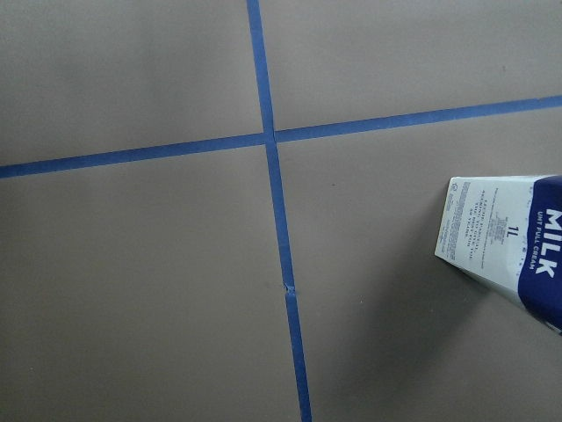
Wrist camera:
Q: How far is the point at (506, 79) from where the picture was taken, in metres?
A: 0.347
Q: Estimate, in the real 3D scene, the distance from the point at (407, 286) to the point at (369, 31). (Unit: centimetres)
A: 22.1
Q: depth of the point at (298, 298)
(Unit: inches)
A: 14.2
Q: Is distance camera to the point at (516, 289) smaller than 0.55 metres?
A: Yes
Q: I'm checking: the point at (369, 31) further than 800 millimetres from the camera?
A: No
